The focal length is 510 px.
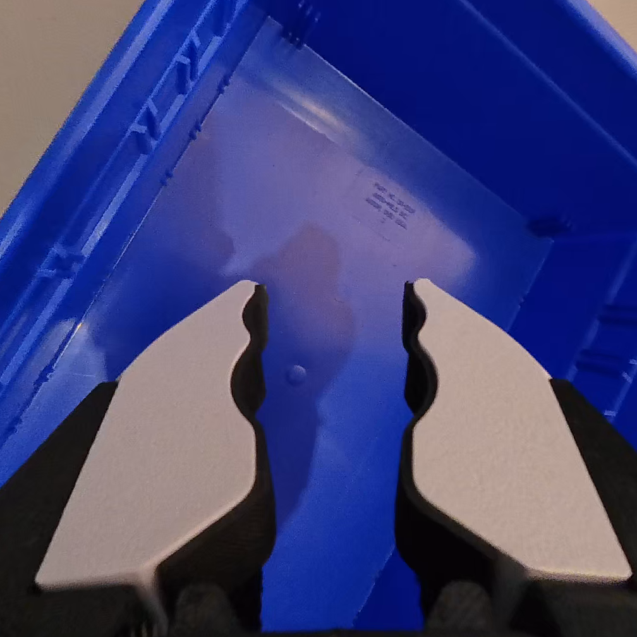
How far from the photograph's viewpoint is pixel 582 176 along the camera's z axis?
21.4 cm

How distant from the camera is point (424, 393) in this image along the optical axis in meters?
0.100

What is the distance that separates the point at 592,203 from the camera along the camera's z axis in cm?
22.6

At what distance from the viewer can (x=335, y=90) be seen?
0.756 ft

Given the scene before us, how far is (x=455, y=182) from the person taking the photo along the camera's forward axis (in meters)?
0.252

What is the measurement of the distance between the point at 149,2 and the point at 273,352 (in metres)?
0.147

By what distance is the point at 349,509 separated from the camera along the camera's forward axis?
0.252 meters

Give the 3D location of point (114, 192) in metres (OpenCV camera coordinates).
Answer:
(-0.062, -0.039, 0.160)

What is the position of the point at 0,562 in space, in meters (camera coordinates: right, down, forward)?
(-0.039, 0.031, 0.066)

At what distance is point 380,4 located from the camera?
0.603 feet

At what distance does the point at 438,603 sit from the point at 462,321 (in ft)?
0.206

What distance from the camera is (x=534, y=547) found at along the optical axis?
6.5 cm

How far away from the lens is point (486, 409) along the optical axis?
3.41 inches

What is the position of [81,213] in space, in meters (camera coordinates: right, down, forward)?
(-0.064, -0.029, 0.143)
